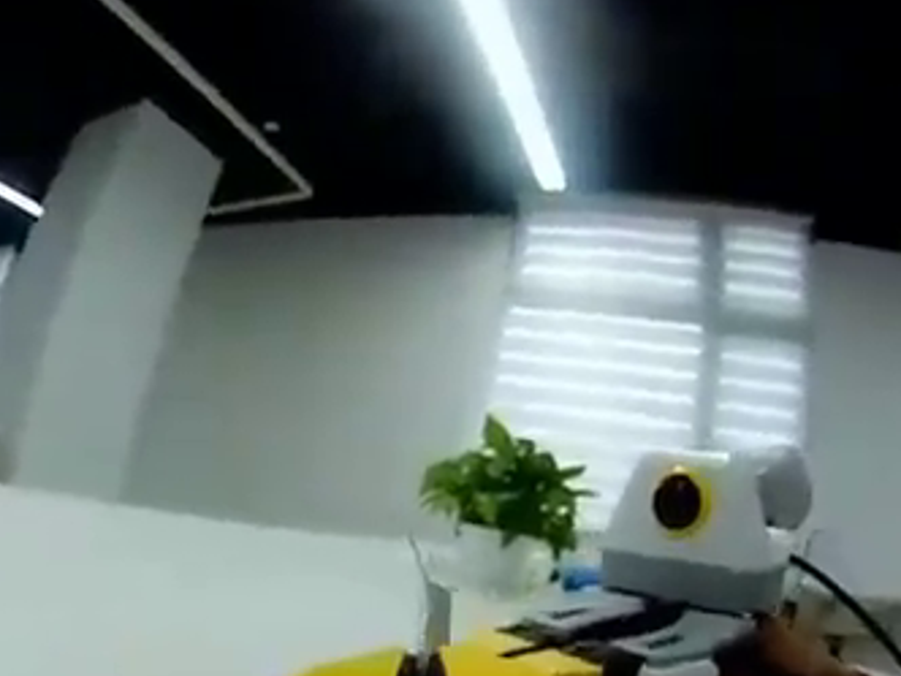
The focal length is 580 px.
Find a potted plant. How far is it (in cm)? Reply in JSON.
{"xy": [508, 495], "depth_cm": 113.3}
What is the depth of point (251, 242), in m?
3.583
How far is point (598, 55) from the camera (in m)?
2.019
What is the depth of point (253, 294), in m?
3.428
